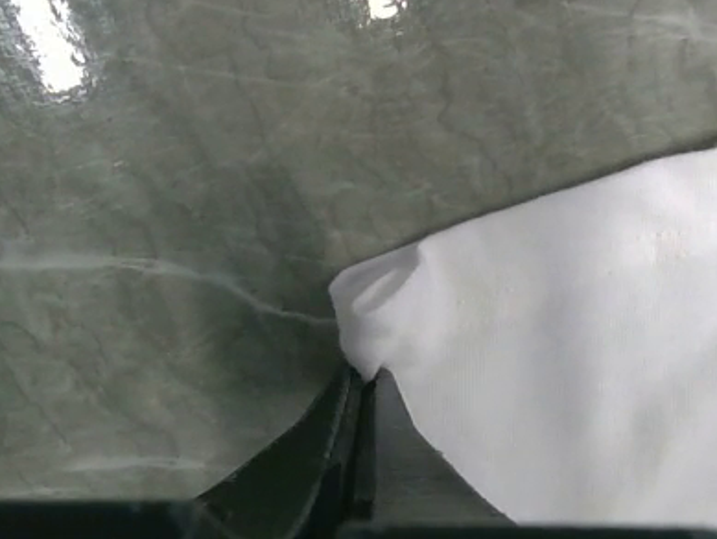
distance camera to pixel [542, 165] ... 141 mm
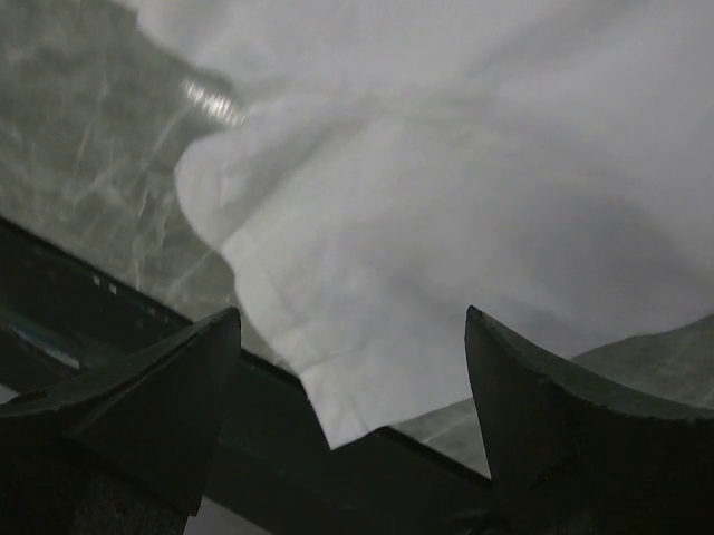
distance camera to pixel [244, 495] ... 284 mm
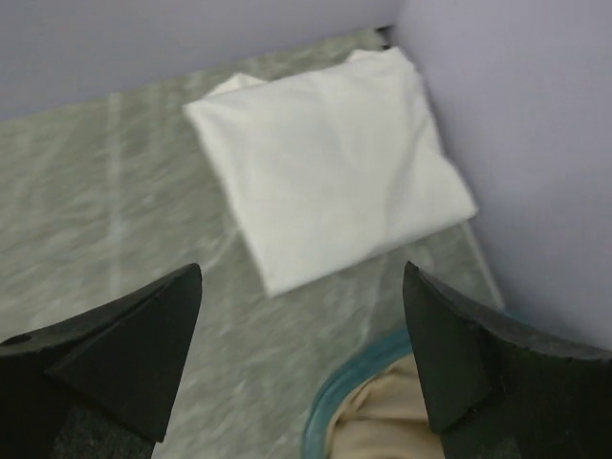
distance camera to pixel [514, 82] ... 338 mm
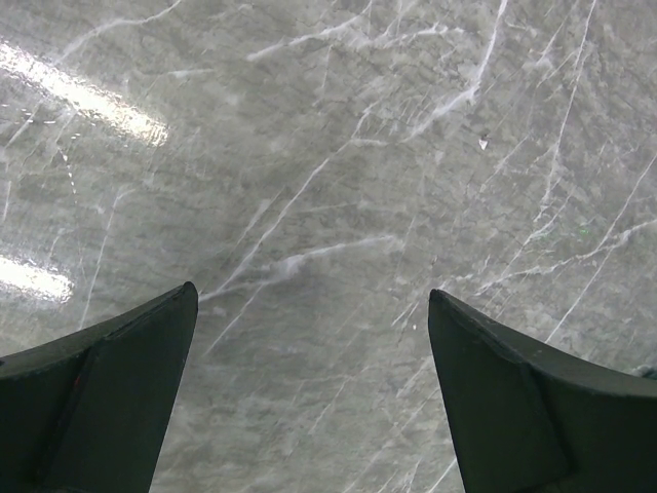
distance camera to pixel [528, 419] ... 76 mm
